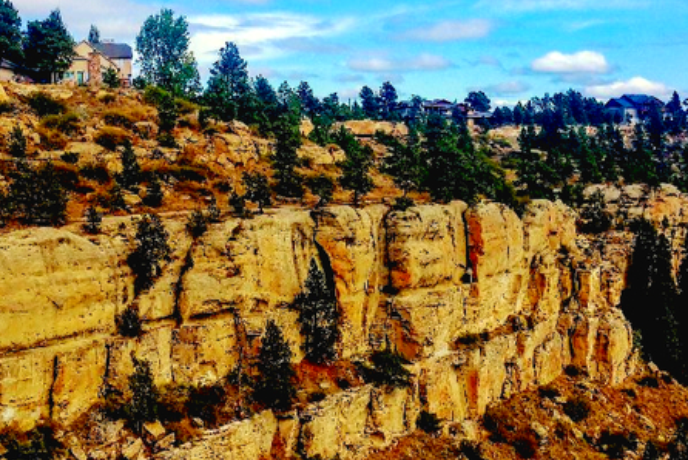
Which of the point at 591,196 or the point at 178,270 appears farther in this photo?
the point at 591,196

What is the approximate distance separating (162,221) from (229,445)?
13036 millimetres

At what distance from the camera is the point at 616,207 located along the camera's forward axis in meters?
72.7

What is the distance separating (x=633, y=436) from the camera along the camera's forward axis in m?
44.1

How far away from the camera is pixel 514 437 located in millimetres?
41358

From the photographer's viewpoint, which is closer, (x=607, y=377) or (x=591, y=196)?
(x=607, y=377)

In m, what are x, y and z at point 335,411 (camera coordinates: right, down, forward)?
(-0.42, 9.34, 35.68)

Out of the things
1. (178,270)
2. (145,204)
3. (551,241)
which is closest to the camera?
(178,270)

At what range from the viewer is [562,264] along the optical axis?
5396 centimetres

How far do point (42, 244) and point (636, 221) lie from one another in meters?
51.7

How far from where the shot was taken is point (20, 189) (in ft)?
125

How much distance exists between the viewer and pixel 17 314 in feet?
97.2

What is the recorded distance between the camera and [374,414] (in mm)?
37451

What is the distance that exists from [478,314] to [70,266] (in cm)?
2597

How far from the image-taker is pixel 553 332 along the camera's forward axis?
4990cm

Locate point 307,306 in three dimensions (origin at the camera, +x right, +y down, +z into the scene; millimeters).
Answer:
(-1998, 4282, 38800)

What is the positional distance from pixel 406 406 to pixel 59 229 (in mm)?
20710

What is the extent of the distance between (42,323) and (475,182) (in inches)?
1494

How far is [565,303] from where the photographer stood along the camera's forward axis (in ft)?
174

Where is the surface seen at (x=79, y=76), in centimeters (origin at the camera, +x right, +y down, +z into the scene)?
(-2939, -1702, 7790)

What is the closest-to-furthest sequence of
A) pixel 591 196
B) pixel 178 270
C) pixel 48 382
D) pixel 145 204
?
pixel 48 382 → pixel 178 270 → pixel 145 204 → pixel 591 196

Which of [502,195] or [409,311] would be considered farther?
[502,195]

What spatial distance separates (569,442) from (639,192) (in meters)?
45.5
